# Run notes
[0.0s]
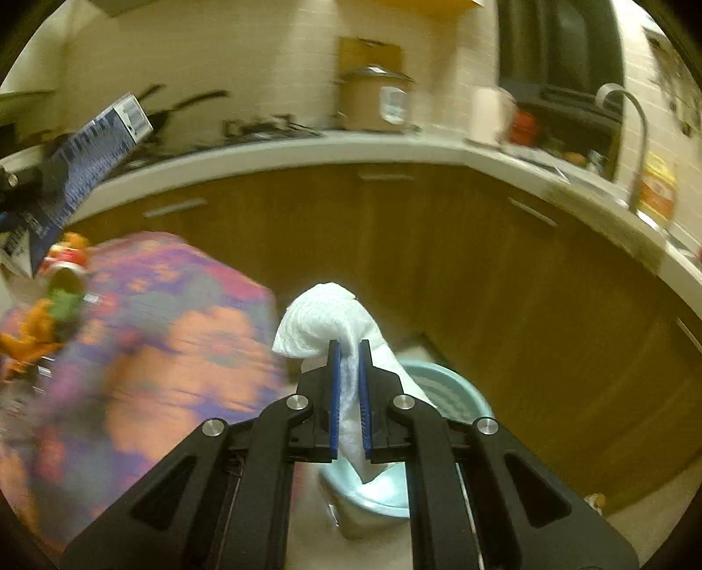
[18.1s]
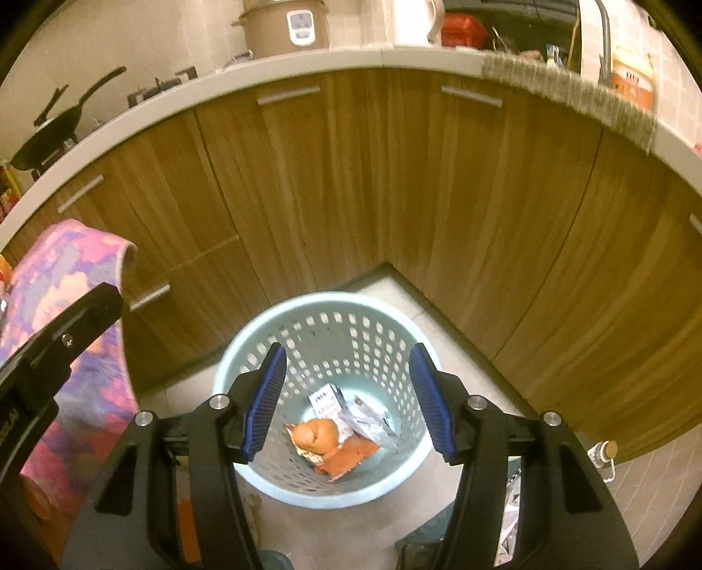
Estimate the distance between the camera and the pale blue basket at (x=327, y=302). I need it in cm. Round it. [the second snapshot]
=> 36 cm
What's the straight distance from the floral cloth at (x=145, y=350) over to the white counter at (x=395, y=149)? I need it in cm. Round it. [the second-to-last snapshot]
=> 62 cm
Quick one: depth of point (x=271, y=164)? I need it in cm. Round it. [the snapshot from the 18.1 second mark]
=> 55 cm
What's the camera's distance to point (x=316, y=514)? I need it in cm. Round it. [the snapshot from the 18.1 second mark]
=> 48 cm
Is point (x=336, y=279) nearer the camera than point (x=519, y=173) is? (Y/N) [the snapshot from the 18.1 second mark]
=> N
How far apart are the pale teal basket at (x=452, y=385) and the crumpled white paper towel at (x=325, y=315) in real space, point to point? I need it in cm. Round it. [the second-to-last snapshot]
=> 37 cm
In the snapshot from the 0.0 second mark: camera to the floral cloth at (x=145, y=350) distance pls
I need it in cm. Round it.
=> 20 cm
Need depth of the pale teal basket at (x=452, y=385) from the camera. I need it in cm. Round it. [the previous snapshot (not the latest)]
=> 42 cm
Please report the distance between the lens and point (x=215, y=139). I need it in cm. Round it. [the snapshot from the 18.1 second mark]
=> 44 cm
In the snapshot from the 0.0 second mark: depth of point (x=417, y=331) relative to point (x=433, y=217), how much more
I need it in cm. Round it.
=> 32 cm
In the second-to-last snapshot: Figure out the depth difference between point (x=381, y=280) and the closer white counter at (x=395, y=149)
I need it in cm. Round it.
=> 24 cm
